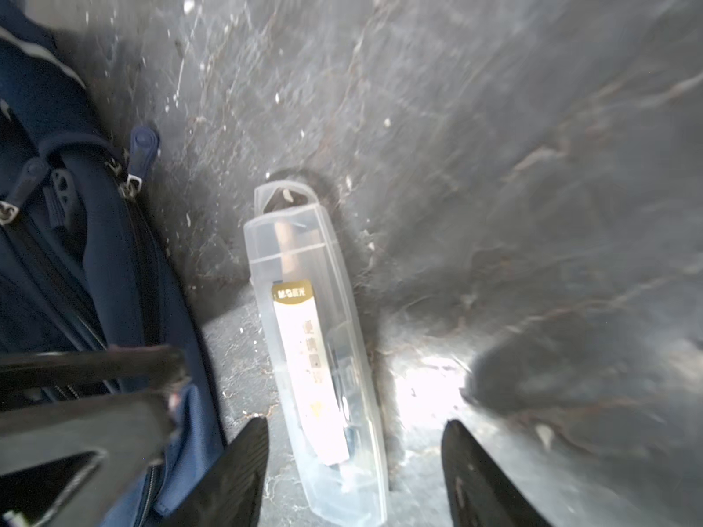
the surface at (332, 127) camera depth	11.4 centimetres
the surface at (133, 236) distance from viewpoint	18.2 centimetres
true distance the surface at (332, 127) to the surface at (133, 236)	14.6 centimetres
